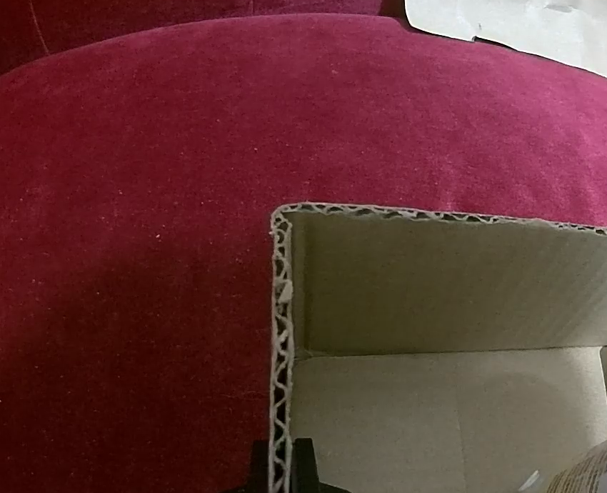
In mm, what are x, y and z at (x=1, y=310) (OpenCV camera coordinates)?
(-124, 20, 149)

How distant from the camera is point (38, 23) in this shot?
1.009 ft

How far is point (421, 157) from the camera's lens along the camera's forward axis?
0.21 m

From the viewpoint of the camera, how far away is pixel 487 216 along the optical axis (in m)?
0.10

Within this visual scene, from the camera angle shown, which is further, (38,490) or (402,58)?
(402,58)

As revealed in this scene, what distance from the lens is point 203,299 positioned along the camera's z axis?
0.506 ft

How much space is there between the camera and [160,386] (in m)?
0.13

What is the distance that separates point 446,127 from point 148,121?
0.16 m

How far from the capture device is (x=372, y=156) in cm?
20.8

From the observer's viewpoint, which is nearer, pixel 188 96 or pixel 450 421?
pixel 450 421

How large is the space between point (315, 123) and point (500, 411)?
0.530ft

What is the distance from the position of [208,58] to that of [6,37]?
0.22 metres

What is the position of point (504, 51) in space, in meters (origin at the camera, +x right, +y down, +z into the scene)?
(0.159, -0.164, 0.304)

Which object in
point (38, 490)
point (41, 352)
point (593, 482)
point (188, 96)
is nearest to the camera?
point (593, 482)

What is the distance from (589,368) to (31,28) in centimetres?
46.1

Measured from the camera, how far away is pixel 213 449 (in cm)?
12.0

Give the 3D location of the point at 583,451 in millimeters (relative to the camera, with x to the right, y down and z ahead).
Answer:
(102, 66, 121)

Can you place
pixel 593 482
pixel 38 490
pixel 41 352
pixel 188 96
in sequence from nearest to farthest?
1. pixel 593 482
2. pixel 38 490
3. pixel 41 352
4. pixel 188 96

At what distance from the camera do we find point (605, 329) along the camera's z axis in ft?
0.45

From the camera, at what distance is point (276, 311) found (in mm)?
78

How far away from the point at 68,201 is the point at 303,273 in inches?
5.46

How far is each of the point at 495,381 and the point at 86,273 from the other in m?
0.16

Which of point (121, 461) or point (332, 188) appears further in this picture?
point (332, 188)
